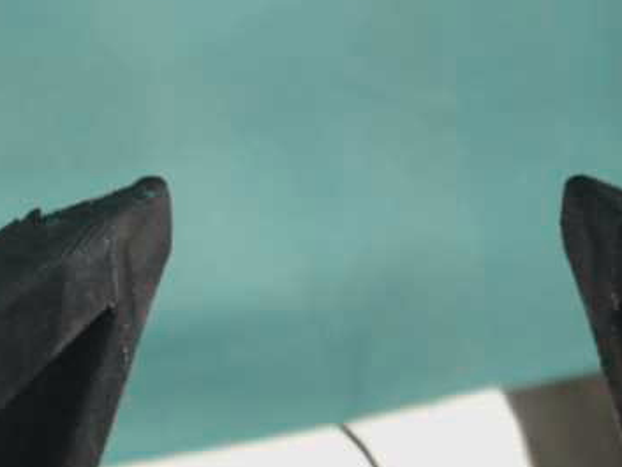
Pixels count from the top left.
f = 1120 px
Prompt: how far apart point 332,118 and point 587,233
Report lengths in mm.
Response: 252

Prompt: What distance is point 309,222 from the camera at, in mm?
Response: 424

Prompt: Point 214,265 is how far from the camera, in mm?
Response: 430

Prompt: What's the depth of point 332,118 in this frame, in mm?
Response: 399

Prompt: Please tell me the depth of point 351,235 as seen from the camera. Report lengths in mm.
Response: 431

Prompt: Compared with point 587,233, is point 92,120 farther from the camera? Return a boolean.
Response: True

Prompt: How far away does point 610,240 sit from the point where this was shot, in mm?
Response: 142

